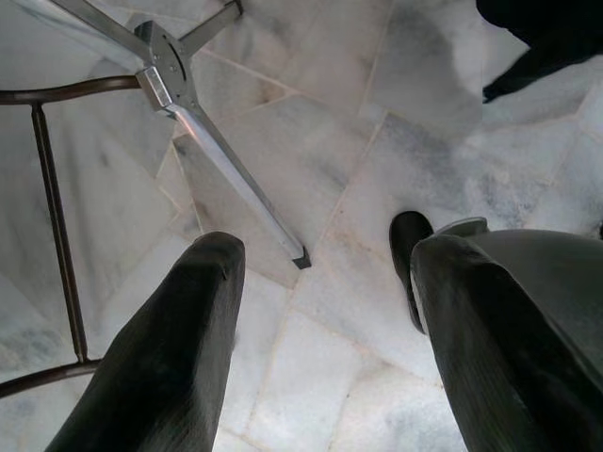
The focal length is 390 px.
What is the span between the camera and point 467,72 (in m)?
0.574

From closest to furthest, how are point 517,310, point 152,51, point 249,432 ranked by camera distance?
point 517,310
point 152,51
point 249,432

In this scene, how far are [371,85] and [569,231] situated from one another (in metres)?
0.369

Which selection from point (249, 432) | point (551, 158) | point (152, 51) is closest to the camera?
point (152, 51)

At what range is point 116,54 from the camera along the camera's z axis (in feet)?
0.890

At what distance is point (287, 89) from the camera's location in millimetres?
621

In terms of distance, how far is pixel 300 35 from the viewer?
61.2 cm

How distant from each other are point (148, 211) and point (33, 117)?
0.712 ft

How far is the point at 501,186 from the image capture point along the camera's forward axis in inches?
22.71

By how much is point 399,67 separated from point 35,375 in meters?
0.701

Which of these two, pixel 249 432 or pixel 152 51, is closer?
pixel 152 51

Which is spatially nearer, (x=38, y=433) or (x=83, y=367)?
(x=83, y=367)

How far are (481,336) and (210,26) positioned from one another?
0.509 metres

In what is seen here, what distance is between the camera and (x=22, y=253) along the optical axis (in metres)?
0.745

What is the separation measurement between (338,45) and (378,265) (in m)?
0.354

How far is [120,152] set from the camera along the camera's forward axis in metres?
0.681

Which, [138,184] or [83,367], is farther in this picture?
[138,184]

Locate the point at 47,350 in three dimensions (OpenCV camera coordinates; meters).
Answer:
(-0.503, 0.243, 0.740)

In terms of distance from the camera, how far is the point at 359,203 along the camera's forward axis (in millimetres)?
611

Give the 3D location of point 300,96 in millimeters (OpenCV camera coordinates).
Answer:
(-9, -210, 618)

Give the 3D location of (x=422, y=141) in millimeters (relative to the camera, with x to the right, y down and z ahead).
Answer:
(180, -131, 590)

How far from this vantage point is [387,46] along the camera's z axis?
590 mm

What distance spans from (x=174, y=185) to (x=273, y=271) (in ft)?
0.752
